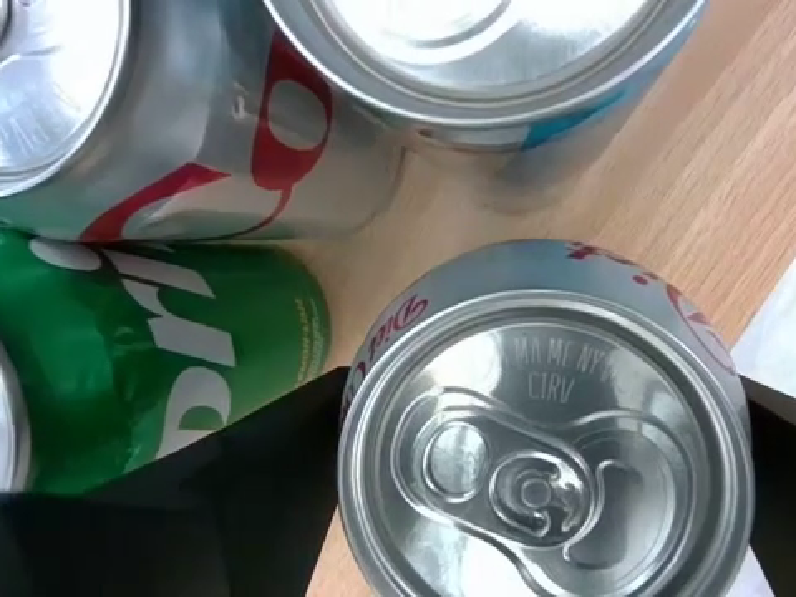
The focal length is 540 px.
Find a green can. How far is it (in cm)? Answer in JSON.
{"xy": [160, 359], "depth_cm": 10.1}
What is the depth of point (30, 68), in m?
0.072
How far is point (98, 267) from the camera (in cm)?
9.8
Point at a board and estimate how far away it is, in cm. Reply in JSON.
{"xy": [773, 183], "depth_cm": 17.5}
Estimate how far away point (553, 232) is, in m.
0.184
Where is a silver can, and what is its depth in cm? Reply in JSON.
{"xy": [544, 448], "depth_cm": 6.9}
